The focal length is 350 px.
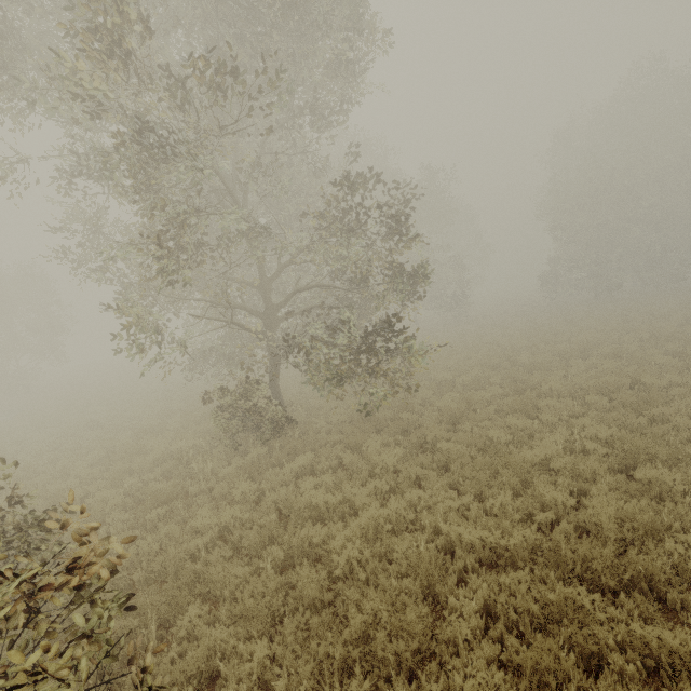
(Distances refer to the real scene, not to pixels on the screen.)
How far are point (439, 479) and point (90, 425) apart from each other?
55.7 feet

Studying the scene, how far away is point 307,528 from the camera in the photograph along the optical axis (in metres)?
6.29

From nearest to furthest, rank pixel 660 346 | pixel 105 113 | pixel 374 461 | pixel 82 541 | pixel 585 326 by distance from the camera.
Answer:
pixel 82 541 → pixel 105 113 → pixel 374 461 → pixel 660 346 → pixel 585 326

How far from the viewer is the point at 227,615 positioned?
200 inches

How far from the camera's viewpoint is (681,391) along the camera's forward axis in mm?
9664

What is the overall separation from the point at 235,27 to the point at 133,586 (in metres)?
13.4

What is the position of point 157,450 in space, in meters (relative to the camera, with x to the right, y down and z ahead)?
(-6.20, 3.46, 11.37)

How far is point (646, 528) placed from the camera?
517 cm

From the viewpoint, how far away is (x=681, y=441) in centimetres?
771

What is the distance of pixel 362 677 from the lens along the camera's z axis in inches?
157

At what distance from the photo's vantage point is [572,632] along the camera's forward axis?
3982mm

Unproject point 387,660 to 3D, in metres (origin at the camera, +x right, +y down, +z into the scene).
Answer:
(0.49, 3.71, 4.07)

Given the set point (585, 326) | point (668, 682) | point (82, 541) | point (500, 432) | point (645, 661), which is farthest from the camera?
point (585, 326)

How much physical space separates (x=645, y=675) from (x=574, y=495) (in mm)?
3129

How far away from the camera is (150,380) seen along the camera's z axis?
27.5 m

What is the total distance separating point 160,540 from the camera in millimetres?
7336

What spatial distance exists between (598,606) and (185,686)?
508 centimetres

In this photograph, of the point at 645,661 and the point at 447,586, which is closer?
the point at 645,661

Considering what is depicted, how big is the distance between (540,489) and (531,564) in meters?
1.53

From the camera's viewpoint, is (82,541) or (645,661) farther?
(645,661)
